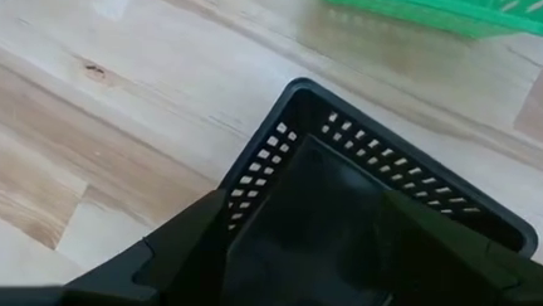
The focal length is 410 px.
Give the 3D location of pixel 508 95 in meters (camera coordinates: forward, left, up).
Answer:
(0.208, -0.120, 0.029)

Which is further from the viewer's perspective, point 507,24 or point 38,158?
point 38,158

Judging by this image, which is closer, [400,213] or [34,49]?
[400,213]

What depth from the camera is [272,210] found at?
21.8 centimetres

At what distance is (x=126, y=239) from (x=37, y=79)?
0.352 feet

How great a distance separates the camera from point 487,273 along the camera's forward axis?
0.208 feet

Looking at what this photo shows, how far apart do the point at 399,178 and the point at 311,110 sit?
5.2cm

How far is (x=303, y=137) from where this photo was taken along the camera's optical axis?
214mm

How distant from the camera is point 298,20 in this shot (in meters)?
0.220

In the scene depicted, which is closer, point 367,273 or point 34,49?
point 367,273

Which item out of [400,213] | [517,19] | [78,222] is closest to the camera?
[400,213]

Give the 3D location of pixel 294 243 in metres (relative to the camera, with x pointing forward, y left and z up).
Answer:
(0.216, -0.012, -0.047)

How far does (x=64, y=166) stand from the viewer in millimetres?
232

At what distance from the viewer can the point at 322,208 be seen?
21.5cm

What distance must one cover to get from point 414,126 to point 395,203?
129 mm

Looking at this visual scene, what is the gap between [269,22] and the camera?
22.2 cm

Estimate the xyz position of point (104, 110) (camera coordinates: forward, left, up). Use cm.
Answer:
(23.0, 9.5, 2.4)

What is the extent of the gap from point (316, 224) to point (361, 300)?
0.145 ft

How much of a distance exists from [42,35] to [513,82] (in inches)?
10.31

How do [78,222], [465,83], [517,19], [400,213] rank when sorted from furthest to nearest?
1. [78,222]
2. [465,83]
3. [517,19]
4. [400,213]

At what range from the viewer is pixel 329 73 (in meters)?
0.218

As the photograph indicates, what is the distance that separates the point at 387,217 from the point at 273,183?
0.123 metres

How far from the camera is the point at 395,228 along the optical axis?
3.64 inches
